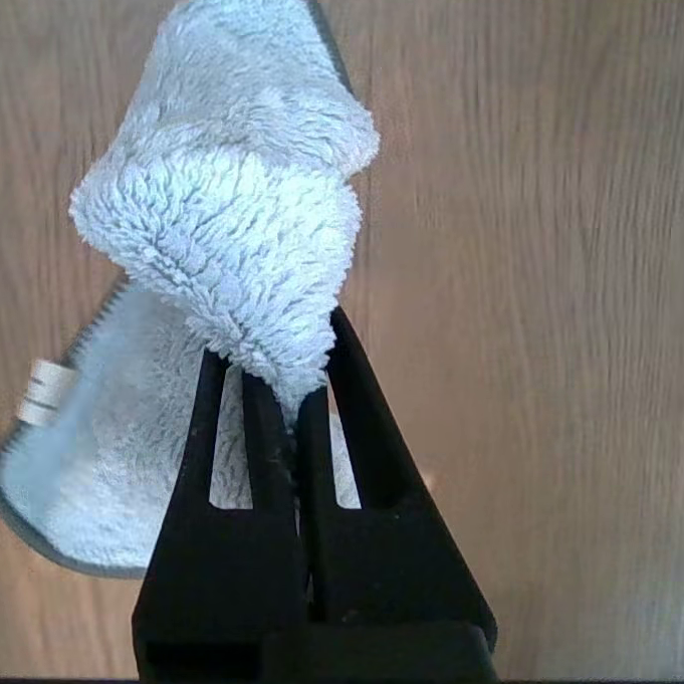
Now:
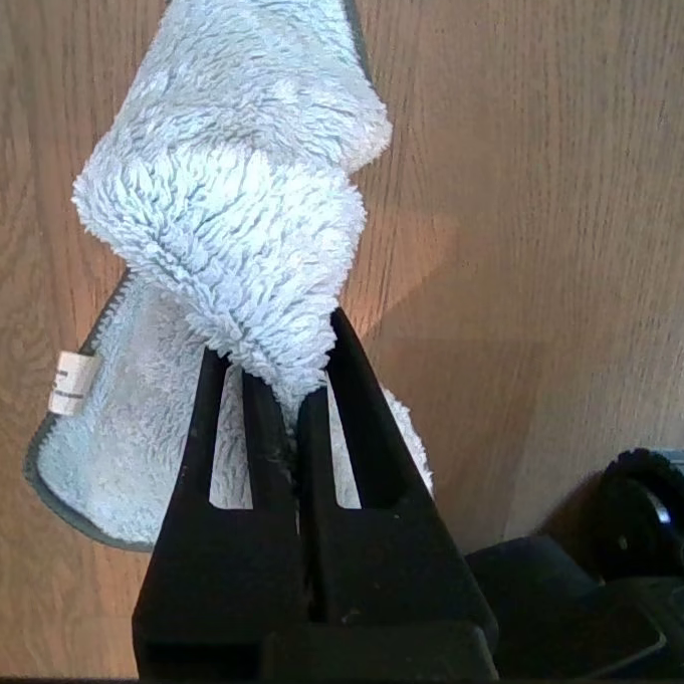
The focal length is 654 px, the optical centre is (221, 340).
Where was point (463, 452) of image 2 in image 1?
out of view
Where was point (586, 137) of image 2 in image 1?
[565, 383]
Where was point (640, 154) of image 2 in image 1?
[625, 393]
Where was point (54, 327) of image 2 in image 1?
out of view
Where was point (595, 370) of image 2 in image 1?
[602, 603]
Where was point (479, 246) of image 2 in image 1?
[462, 498]
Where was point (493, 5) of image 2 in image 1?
[451, 266]
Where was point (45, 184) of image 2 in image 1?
out of view
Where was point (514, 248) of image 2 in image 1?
[501, 496]
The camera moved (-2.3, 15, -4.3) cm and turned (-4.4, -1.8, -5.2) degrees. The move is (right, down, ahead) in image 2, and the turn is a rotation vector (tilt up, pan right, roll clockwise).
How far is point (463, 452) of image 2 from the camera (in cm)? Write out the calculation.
In image 1: out of view, so can't triangulate
Depth ~ 53.0 cm
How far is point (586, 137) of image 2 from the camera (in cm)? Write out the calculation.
In image 1: (565, 383)
Lens distortion: small
With the camera's turn undone = (565, 383) rotated by (4.4, 1.8, 5.2) degrees = (587, 365)
Shift in y = 365 - 137 = 228 px
Pixels from centre = 365 - 340 = 25 px
Depth = (focal length * move down - pixels from centre * move ahead) / shift = (654 * 15 - 25 * (-4.3)) / 228 = (9810 - (-107.5)) / 228 = 9917.5 / 228 = 43.5 cm
